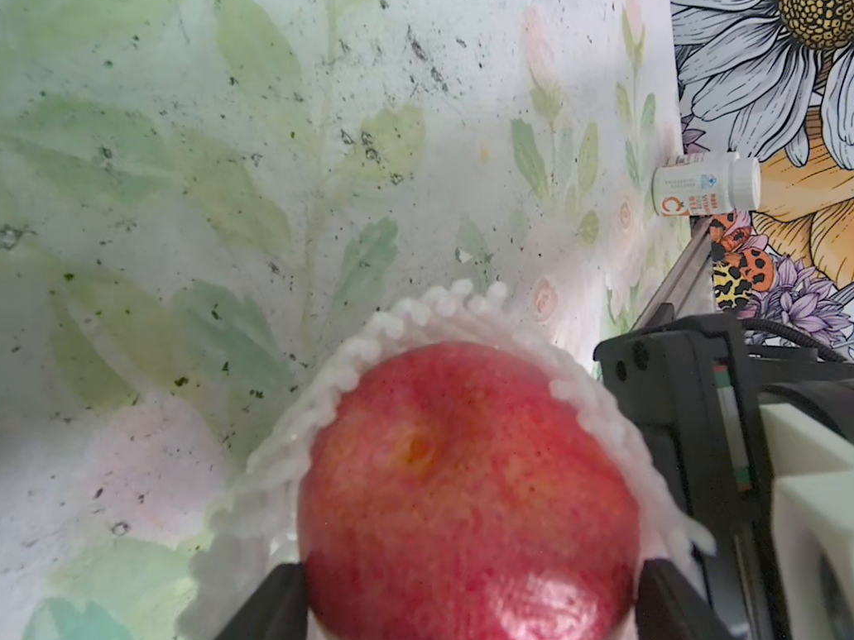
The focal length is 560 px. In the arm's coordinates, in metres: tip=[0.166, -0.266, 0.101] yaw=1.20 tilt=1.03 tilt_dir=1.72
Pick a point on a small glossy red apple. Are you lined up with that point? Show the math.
Small glossy red apple: pixel (469, 532)
Where the gripper would land, going straight down: (481, 597)
Error right in the picture ≈ -0.011 m
Error up in the picture ≈ 0.016 m
Picture right, in the arm's axes = (cos(yaw), sin(yaw)) = (cos(1.20), sin(1.20)) = (0.362, 0.932)
Picture up, in the arm's axes = (-sin(yaw), cos(yaw)) = (-0.932, 0.362)
Move = error right · picture right + error up · picture up = -0.011 · (0.362, 0.932) + 0.016 · (-0.932, 0.362) = (-0.019, -0.004) m
New position = tip + move = (0.166, -0.266) + (-0.019, -0.004) = (0.147, -0.270) m
Length of the move = √((-0.019)² + (-0.004)²) = 0.019 m
Lined up (within 0.02 m)? 0.019 < 0.02, so yes
